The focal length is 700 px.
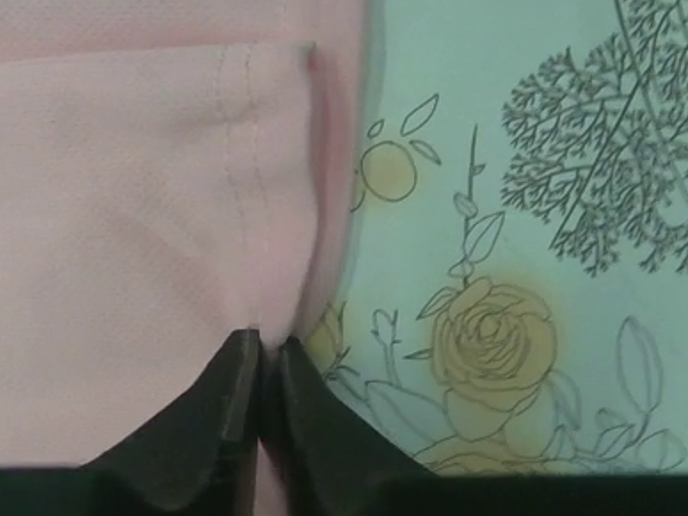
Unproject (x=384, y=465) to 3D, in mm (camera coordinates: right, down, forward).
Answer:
(5, 24, 80)

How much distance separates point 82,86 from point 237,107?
0.032 meters

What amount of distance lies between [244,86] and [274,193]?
0.073 ft

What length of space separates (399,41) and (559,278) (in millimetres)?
59

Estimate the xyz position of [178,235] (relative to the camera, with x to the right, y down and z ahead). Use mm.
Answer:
(-35, -5, 144)

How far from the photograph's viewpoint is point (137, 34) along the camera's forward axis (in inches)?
5.54

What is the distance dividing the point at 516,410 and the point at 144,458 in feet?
0.312

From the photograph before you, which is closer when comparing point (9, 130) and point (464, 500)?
point (464, 500)

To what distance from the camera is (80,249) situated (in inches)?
5.63

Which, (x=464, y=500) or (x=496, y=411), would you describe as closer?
(x=464, y=500)

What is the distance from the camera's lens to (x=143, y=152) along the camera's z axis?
14.1 cm

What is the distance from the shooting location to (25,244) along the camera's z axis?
0.142 metres

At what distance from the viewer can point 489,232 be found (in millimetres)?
150

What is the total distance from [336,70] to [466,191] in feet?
0.121

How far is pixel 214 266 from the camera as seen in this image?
0.146m

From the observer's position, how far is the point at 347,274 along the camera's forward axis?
15.1 cm

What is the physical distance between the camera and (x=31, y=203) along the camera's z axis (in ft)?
0.464

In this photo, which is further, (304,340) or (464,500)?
(304,340)

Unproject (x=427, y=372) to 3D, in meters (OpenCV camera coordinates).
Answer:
(0.018, 0.025, 0.152)

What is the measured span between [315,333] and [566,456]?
0.059 m

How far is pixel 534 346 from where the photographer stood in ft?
0.497
